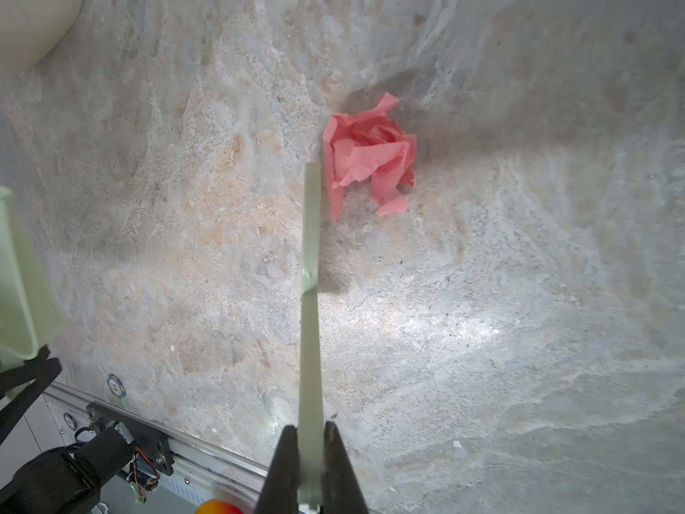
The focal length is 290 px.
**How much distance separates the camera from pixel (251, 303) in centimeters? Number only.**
25.5

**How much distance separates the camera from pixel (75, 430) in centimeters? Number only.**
48.2

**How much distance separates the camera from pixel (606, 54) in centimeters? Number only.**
15.0

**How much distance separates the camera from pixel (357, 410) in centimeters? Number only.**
24.5

